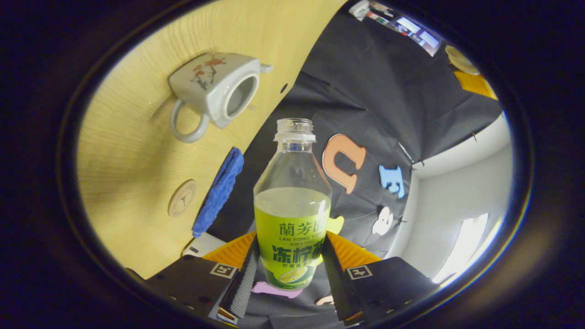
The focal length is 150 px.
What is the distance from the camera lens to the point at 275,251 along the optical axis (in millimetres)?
92

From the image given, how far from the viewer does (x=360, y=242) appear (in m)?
0.782

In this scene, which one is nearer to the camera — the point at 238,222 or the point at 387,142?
the point at 238,222

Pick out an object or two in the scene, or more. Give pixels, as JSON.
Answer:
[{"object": "water bottle", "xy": [292, 201]}]

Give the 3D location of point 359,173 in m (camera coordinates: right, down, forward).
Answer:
(0.416, 0.042, 0.855)

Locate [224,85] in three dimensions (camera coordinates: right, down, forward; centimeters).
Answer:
(-5.7, -7.7, 9.1)

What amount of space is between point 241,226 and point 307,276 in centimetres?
55.4

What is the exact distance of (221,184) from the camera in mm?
465

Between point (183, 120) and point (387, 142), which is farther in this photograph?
point (387, 142)

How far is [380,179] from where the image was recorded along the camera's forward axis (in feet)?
3.051

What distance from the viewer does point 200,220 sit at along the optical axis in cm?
42.1

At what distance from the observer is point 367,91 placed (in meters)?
0.673

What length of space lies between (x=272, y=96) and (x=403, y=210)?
1.448m

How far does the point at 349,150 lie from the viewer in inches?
33.08

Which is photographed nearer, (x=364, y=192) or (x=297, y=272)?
(x=297, y=272)

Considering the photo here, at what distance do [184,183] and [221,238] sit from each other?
1.387 ft

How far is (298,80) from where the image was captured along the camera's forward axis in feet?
2.559

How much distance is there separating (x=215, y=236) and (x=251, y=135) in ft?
1.748
